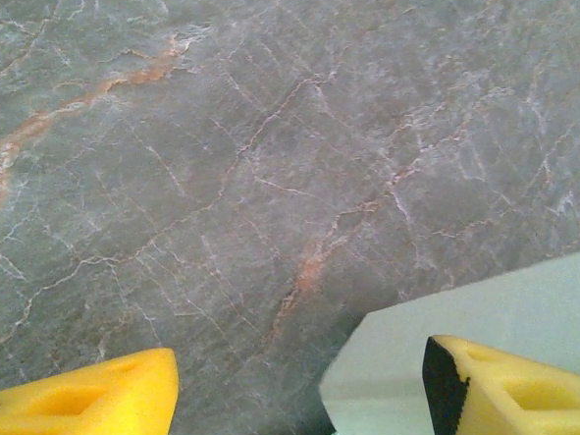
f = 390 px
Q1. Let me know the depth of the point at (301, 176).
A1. roughly 167 millimeters

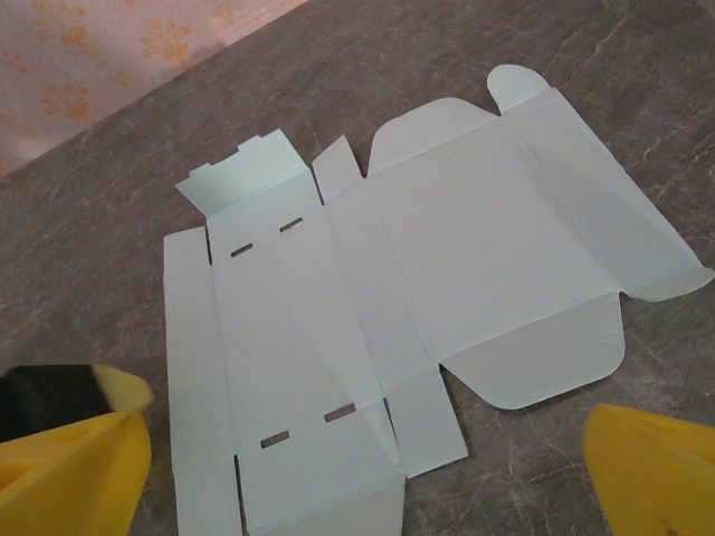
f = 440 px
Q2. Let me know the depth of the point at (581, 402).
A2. roughly 212 millimeters

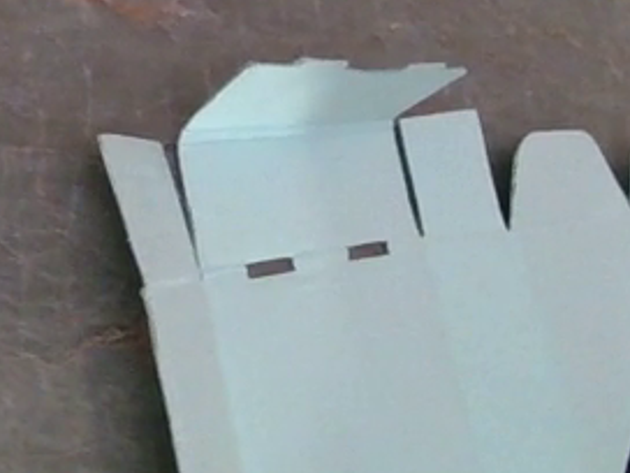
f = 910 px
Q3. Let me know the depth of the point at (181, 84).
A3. roughly 290 millimeters

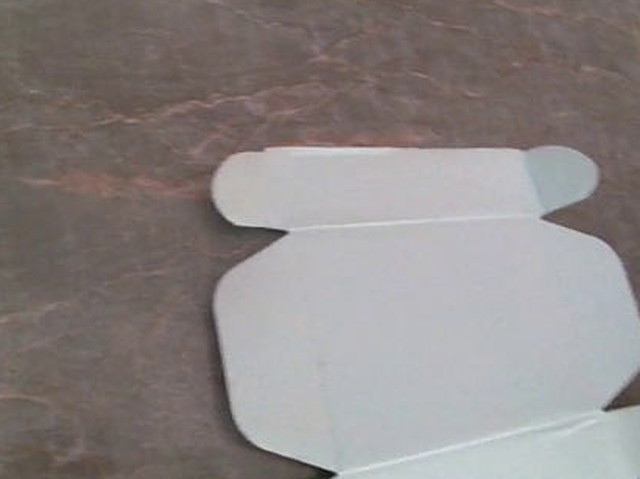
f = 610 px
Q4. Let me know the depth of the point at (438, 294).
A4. roughly 285 millimeters

